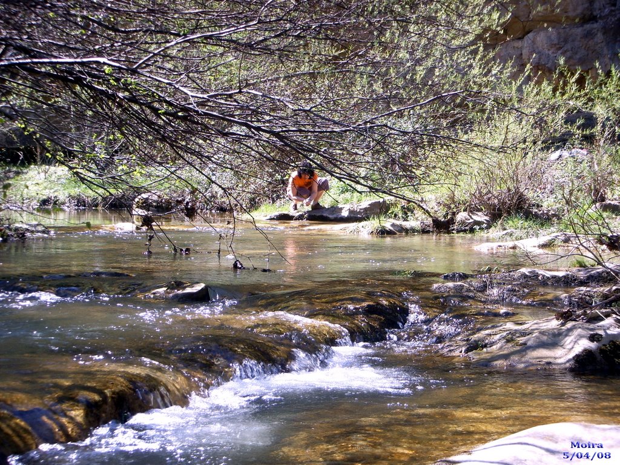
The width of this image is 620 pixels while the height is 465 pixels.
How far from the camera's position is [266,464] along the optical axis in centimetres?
330

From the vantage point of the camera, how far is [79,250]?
10352 millimetres

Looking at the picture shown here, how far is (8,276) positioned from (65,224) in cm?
802

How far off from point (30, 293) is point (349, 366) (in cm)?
380

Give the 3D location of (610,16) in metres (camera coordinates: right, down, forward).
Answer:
(10.07, -7.26, 20.67)

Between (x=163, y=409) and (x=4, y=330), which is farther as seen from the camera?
(x=4, y=330)

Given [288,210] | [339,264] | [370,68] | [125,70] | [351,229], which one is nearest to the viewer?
[125,70]

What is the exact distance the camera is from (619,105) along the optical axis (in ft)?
46.7

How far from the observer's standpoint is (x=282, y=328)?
578 centimetres

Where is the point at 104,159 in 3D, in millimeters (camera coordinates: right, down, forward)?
(-1599, -570, 4789)

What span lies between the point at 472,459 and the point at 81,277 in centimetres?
605

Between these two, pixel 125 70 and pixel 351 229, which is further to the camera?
pixel 351 229

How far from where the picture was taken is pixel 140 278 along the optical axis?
26.0 feet

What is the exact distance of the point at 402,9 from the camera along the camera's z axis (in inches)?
181

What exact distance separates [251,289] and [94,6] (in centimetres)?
433

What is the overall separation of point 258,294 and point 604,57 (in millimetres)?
18322

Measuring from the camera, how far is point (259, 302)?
6.87 metres

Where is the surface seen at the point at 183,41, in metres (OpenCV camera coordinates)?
(-0.72, -1.08, 3.49)

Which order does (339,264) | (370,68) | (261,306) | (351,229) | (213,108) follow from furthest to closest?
(351,229)
(339,264)
(261,306)
(370,68)
(213,108)

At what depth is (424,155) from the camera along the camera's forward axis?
429 cm

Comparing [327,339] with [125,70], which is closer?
[125,70]

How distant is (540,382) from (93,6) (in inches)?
161

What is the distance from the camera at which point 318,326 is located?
5.95 m
